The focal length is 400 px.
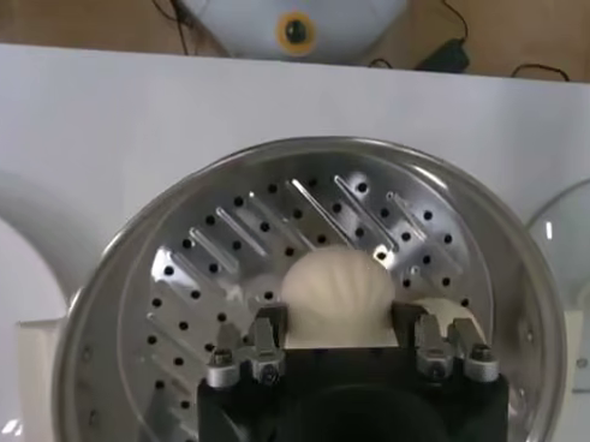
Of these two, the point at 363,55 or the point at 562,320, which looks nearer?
the point at 562,320

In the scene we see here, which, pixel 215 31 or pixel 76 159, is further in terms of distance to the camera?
pixel 215 31

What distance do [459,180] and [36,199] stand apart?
398 millimetres

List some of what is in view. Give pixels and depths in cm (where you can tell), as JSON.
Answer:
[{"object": "pale baozi", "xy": [335, 292]}, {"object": "perforated tray", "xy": [202, 258], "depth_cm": 28.1}]

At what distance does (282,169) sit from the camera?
27.2cm

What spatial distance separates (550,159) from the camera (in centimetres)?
44.1

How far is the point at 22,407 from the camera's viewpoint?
0.806 feet

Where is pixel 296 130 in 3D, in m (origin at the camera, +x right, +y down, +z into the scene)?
(0.002, -0.095, 0.419)

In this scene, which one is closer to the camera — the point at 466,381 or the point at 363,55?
the point at 466,381

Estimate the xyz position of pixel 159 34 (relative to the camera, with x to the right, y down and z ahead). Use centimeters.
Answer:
(-34.2, -47.4, 104.3)

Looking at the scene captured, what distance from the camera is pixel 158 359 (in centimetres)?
29.3

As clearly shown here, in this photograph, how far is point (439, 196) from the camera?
11.17 inches

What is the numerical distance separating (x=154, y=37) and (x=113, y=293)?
973 millimetres

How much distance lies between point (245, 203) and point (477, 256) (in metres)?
0.178

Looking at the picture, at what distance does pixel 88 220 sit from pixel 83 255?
3.7 centimetres

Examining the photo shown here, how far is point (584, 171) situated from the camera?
0.444 m

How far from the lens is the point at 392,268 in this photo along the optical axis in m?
0.291

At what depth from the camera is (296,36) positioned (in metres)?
0.868
